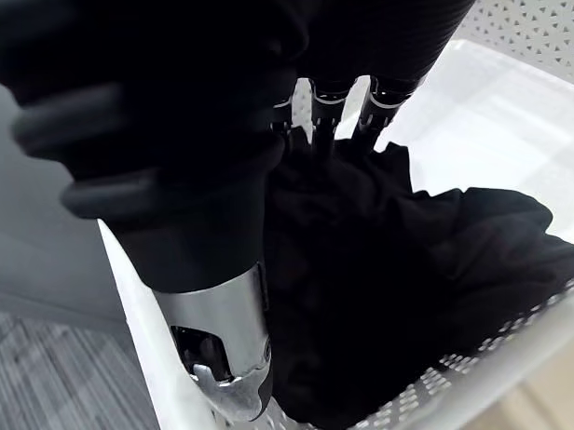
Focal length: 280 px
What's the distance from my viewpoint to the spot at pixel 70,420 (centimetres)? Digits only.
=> 73.0
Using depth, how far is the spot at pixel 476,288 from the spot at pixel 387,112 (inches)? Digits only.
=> 3.9
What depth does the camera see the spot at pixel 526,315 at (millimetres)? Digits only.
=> 129
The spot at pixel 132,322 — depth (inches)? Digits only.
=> 5.8
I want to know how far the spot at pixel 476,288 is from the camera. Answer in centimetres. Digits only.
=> 14.5
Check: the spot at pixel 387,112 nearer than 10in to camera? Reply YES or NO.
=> YES
